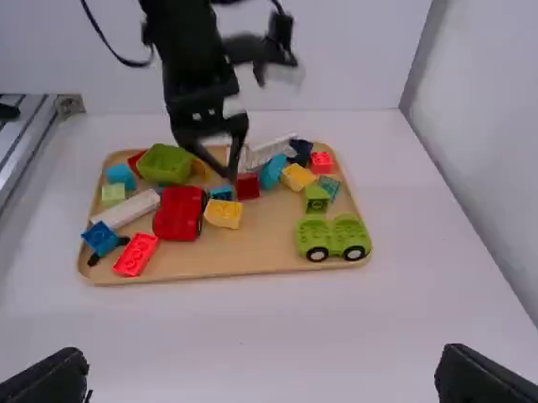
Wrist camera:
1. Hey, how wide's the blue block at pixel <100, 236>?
around 3.9 cm
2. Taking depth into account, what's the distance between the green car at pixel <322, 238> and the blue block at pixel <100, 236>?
around 28.1 cm
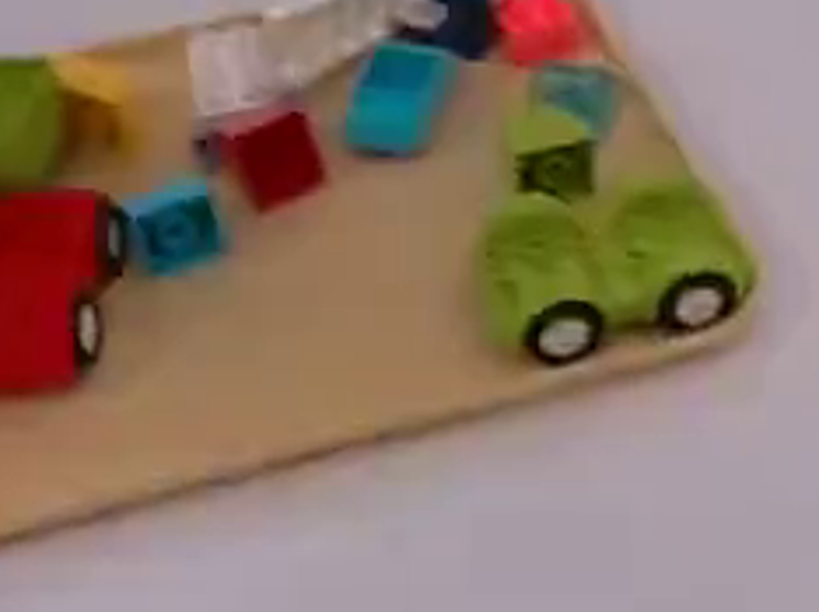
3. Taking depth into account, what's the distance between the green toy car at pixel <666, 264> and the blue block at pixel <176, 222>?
around 18.6 cm
